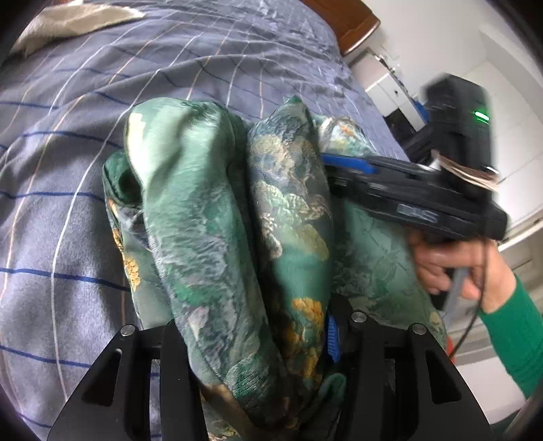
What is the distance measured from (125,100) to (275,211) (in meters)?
0.143

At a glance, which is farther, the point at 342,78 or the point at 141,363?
the point at 342,78

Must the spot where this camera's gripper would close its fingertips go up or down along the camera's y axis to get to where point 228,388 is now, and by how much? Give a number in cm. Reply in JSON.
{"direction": "down", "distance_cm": 1.9}

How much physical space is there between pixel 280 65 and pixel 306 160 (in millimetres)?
367

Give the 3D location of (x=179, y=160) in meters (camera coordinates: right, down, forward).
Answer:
(-0.034, -0.024, 0.072)

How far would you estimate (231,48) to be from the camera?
0.230 meters

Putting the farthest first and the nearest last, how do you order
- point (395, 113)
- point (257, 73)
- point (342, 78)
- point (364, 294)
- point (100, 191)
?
1. point (395, 113)
2. point (342, 78)
3. point (257, 73)
4. point (364, 294)
5. point (100, 191)

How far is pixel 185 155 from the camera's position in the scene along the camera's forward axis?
7.3 cm

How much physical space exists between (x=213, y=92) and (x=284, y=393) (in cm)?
24.2

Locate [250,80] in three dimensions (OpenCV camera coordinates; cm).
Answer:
(-2.6, -19.6, 23.7)

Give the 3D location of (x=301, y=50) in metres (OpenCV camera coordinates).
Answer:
(0.112, -0.618, 0.545)

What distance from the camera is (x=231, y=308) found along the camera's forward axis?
0.063 metres

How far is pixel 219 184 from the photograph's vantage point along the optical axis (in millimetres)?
76

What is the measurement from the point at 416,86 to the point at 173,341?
9.485 ft

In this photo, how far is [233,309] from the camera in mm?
63

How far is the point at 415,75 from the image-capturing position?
1.462 meters

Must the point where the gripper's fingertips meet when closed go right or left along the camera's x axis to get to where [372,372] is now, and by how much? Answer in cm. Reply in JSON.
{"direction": "right", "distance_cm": 3.1}

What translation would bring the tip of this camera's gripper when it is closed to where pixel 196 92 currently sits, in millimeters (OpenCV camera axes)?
(-68, -160, 30)

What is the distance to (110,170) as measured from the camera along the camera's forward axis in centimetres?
8.2

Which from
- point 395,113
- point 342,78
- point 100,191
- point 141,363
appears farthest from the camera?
point 395,113

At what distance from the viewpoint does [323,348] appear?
2.95 inches

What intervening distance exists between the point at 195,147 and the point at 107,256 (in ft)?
0.248

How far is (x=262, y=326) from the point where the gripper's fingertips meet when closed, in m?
0.061

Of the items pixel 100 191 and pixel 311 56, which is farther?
pixel 311 56

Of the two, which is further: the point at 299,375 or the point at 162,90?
the point at 162,90

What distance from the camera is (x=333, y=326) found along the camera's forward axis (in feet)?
0.241

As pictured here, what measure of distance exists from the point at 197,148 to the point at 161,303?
70mm
